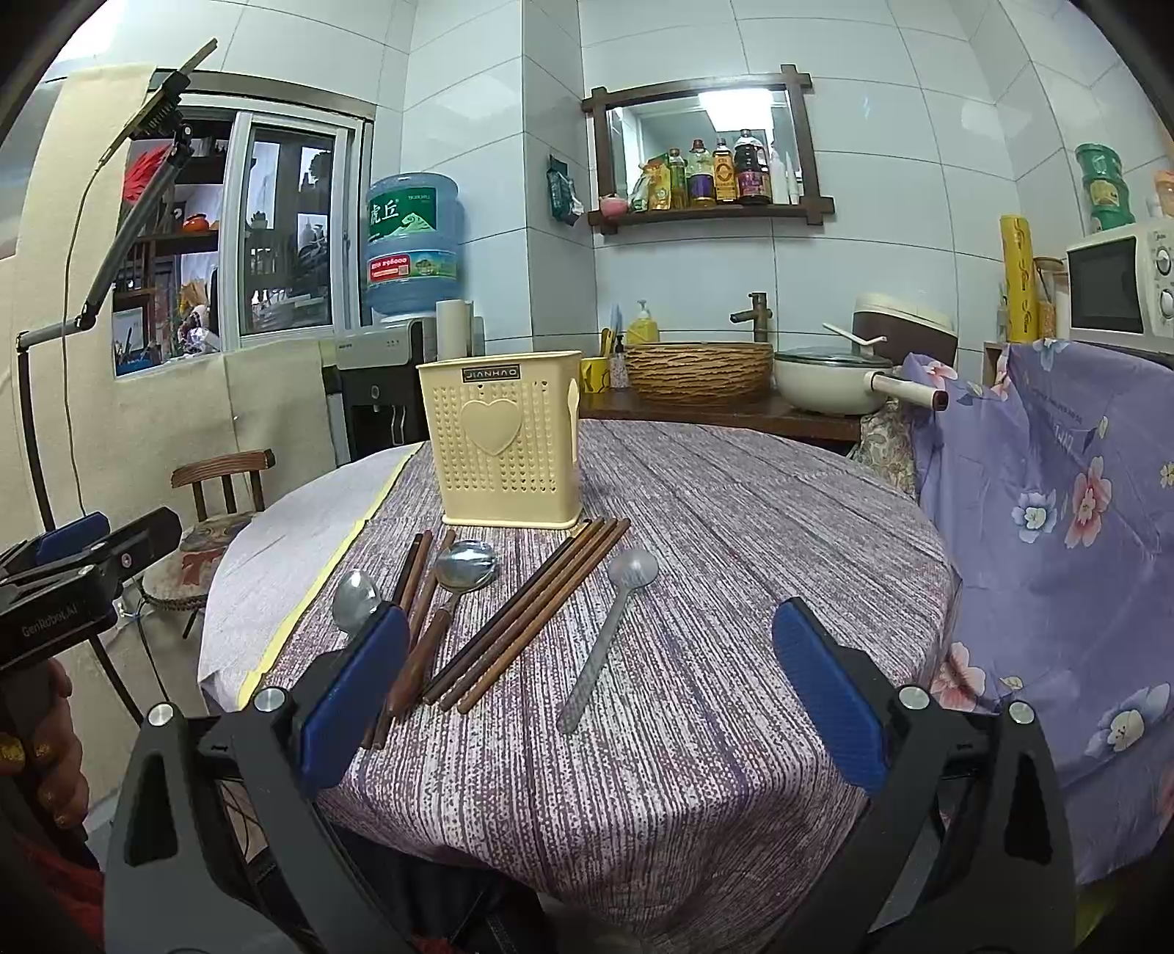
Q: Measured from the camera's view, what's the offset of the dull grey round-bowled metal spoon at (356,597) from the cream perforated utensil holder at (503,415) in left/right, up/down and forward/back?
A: 8.2 centimeters to the left, then 13.2 centimeters down, then 11.4 centimeters back.
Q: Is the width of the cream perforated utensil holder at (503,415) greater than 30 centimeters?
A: No.
